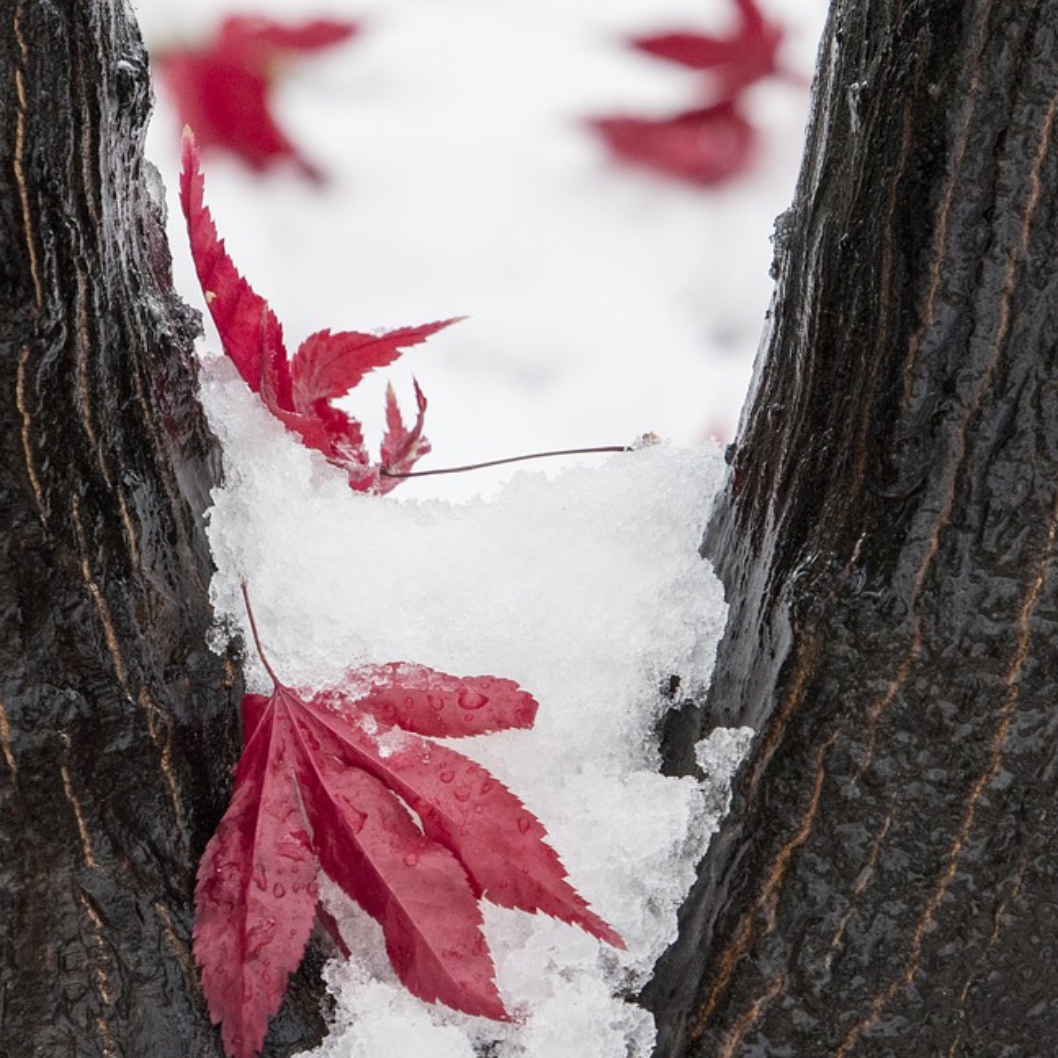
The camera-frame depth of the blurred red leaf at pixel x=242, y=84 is 0.733 m.
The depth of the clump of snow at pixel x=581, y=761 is 0.392 m.
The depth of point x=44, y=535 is 0.350 m.
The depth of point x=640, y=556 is 0.412 m.
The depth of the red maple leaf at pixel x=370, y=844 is 0.364 m.
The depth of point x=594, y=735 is 0.393 m.
